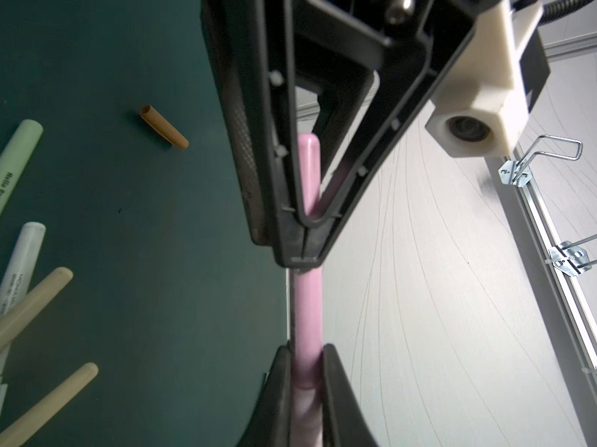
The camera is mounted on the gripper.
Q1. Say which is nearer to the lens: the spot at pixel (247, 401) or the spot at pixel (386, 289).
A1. The spot at pixel (247, 401)

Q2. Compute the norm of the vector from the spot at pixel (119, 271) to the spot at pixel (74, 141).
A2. 10.3 centimeters

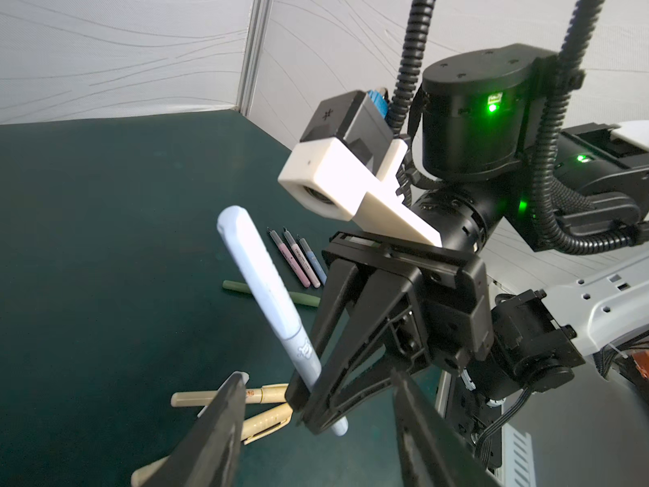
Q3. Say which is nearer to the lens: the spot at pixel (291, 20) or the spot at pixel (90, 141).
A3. The spot at pixel (90, 141)

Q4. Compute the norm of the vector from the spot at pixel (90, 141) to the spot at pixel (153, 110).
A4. 18.7 centimeters

